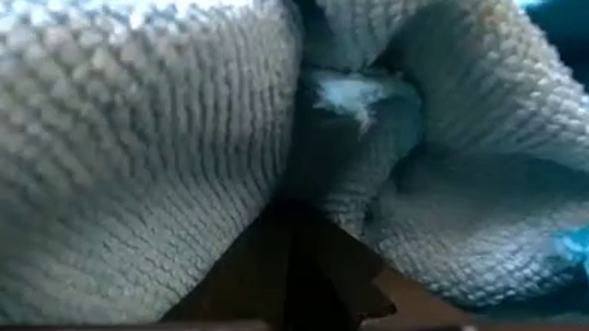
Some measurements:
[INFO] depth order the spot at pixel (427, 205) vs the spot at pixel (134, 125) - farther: the spot at pixel (427, 205)
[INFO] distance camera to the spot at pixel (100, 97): 5.9 cm
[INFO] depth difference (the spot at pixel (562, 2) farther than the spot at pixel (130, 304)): 2.9 cm
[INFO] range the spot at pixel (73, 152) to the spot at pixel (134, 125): 0.9 cm
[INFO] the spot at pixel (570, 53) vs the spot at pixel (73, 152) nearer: the spot at pixel (73, 152)
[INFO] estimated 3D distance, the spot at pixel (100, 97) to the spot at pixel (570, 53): 9.7 cm
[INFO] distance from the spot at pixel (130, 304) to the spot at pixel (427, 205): 6.2 cm
